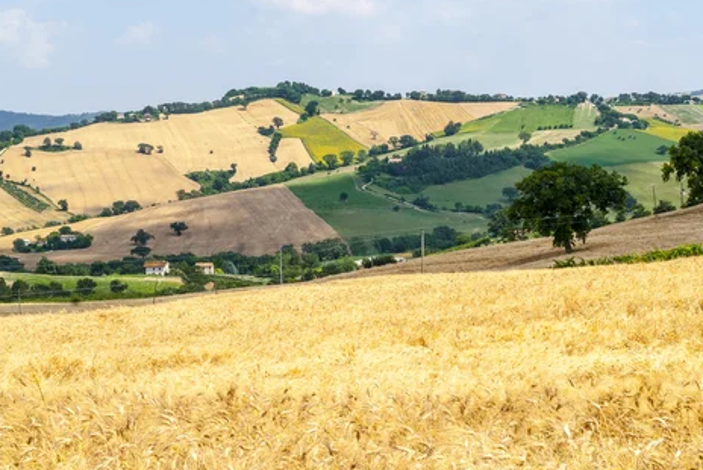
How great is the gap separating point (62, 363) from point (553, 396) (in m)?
11.9

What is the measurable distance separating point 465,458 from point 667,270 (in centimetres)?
2330

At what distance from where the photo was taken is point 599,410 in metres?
8.51

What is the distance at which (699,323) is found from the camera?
1485 cm

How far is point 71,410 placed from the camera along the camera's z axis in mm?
9818

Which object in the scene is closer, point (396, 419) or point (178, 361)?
point (396, 419)

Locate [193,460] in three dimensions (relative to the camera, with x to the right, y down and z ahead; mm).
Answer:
(-1378, 1962, 7491)

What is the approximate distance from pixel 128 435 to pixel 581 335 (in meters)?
8.16

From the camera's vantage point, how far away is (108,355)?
61.8ft

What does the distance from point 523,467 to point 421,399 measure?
127 inches

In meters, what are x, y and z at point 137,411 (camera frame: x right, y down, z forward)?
(-2.42, 1.99, 9.74)

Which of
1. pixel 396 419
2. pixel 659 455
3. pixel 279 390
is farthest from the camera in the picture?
pixel 279 390

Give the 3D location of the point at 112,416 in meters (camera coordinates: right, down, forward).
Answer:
(-2.60, 1.98, 9.44)

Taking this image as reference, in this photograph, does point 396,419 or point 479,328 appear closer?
point 396,419

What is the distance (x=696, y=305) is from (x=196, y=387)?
1108cm

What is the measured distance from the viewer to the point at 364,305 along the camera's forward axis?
27.1 metres

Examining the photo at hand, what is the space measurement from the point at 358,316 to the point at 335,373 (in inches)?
438

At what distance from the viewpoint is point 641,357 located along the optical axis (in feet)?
36.7

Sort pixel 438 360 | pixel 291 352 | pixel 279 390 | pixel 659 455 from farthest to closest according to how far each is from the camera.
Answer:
pixel 291 352 → pixel 438 360 → pixel 279 390 → pixel 659 455

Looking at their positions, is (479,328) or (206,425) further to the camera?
(479,328)

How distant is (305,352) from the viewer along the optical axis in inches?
592

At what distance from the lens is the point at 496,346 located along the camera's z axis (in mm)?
13791

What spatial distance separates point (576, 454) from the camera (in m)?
6.58
